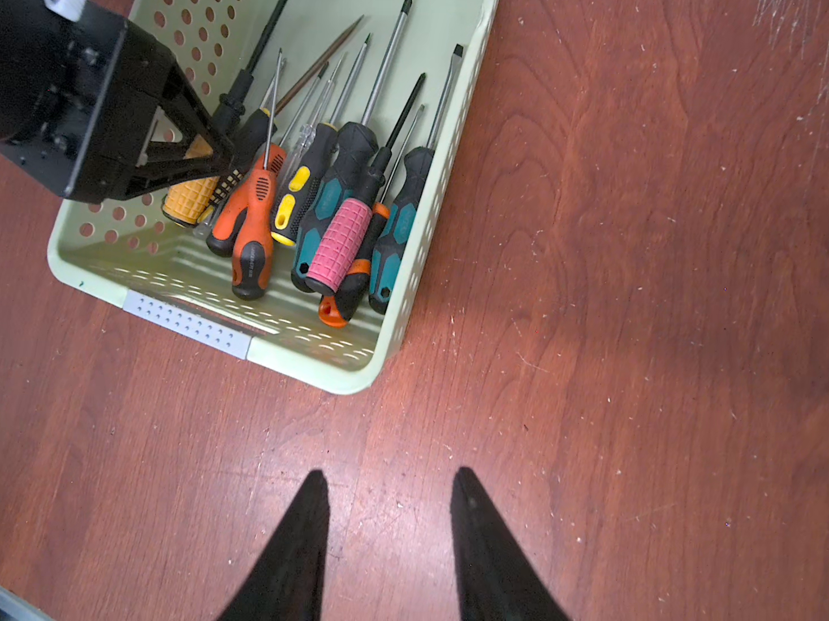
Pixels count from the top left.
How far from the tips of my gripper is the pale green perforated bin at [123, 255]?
Around 0.256 meters

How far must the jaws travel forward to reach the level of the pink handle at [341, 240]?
Around 0.151 meters

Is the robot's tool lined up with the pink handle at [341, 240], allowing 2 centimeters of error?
No

